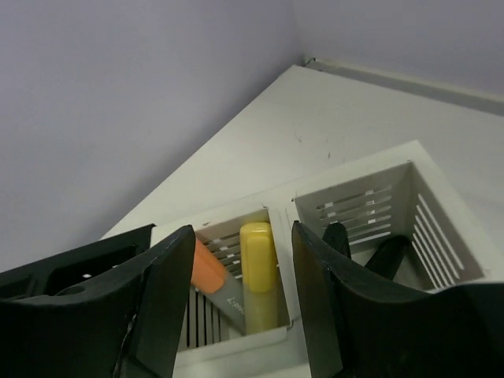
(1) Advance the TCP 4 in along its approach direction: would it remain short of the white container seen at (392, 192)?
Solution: Nope.
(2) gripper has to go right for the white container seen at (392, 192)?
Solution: Yep.
